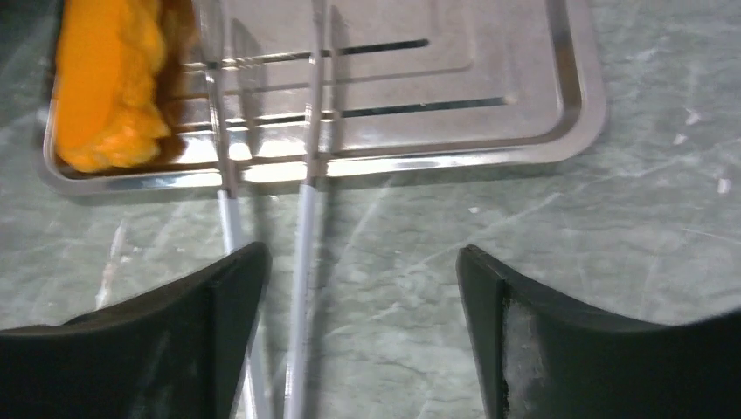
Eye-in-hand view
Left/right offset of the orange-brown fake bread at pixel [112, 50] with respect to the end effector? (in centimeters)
Left: 15.1 cm.
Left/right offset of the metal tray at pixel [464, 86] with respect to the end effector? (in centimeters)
Right: 5.7 cm.
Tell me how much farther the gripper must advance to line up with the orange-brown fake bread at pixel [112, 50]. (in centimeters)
13.1 cm.
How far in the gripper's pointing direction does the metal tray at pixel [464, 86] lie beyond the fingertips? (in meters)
0.119 m.
